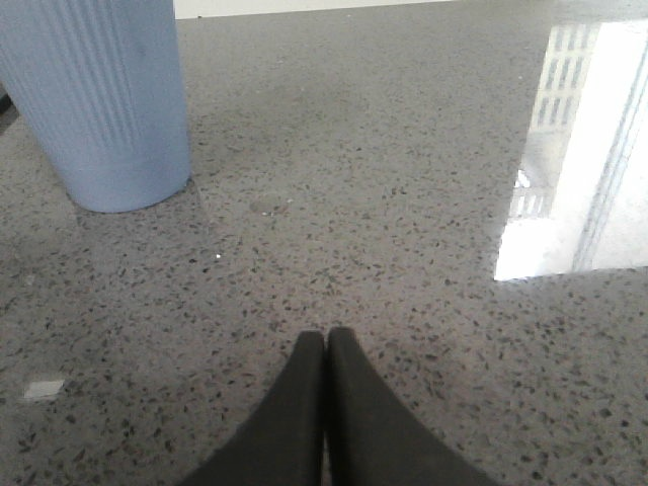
Prompt: If I'm looking through this camera, how far away is the pale blue ribbed cup near 101,96? Reply in plain English.
Response: About 19.0 centimetres from the camera.

Prompt: Give the depth of pixel 373,192 relative to the camera. Reply in plain English.
Response: 23.4 centimetres from the camera.

Prompt: What's the camera depth reading for the grey stone counter near 385,203? Reply in plain English.
Response: I'd say 22.7 centimetres.

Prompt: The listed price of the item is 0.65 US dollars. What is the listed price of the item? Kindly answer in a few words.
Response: 0.65 US dollars

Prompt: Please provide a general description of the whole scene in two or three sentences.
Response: A pale blue, ribbed, cup-like object stands at the upper left on a speckled grey stone surface, partly cut off by the frame. The dark tips of a gripper extend up from the bottom edge, and a bright reflection shines on the polished surface at the right.

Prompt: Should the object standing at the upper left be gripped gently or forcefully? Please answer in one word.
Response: Gently

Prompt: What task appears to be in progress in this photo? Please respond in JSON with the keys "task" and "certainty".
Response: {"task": "possibly approaching a cup-like object to pick it up", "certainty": "low"}

